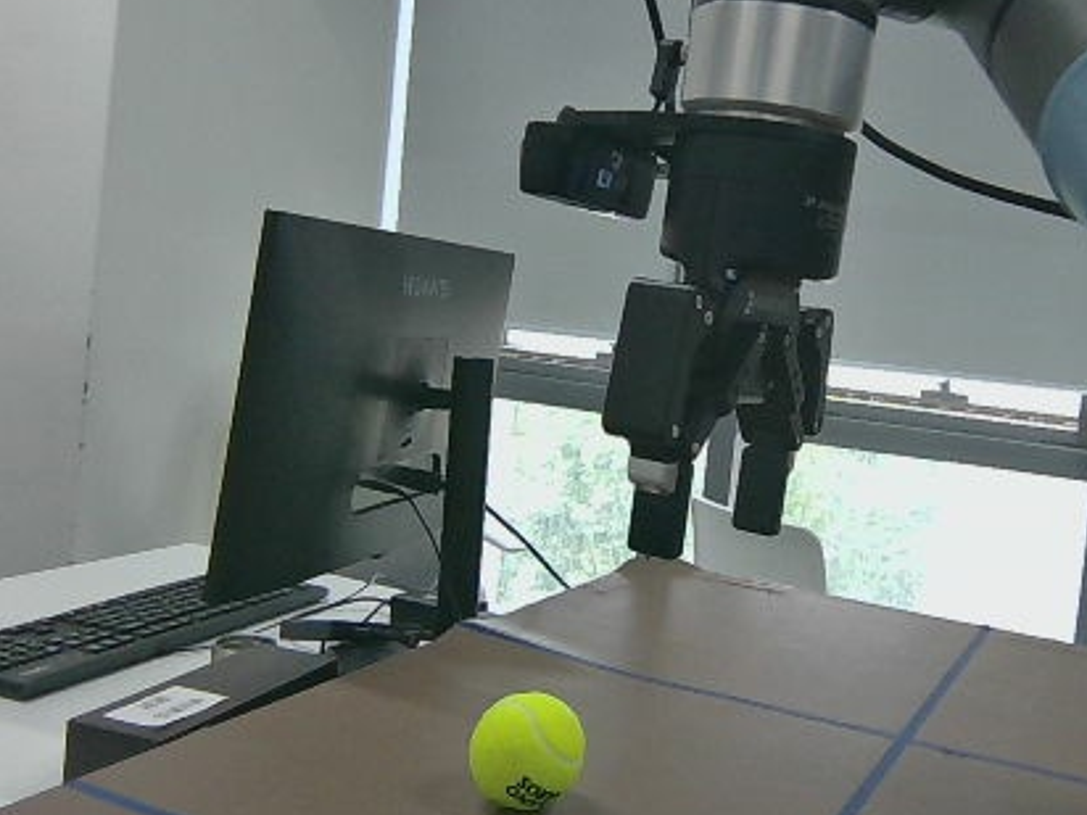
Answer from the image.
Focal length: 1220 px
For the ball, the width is sixty-seven millimetres.
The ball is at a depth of seven hundred eighteen millimetres.
